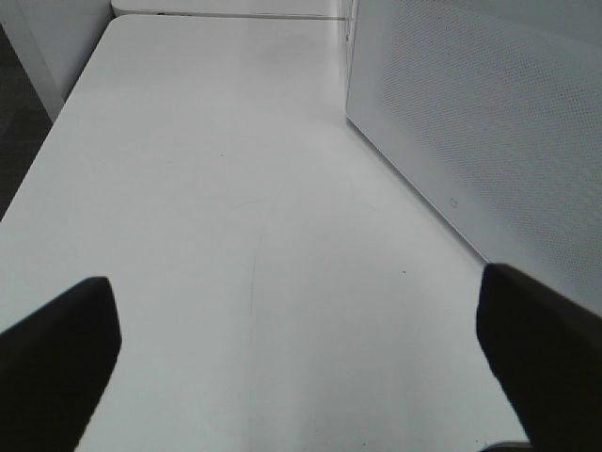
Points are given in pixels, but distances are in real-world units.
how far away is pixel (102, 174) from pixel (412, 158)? Measured point to point, pixel (412, 158) and pixel (102, 174) are 12.6 inches apart.
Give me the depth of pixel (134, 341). From the lens, pixel (134, 341) is about 14.7 inches away.
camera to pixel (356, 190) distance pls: From where the picture was taken, pixel (356, 190) is about 18.9 inches away.
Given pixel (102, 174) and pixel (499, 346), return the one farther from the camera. Looking at pixel (102, 174) and pixel (499, 346), the one further back is pixel (102, 174).
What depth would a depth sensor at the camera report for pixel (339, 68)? Pixel (339, 68) is at a depth of 24.3 inches.
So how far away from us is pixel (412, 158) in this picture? The z-distance from the camera to pixel (412, 158) is 18.0 inches.
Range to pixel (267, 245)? In camera coordinates, pixel (267, 245) has a depth of 17.1 inches.
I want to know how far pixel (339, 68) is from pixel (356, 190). The distance from pixel (339, 68) to pixel (356, 190) is 8.6 inches.
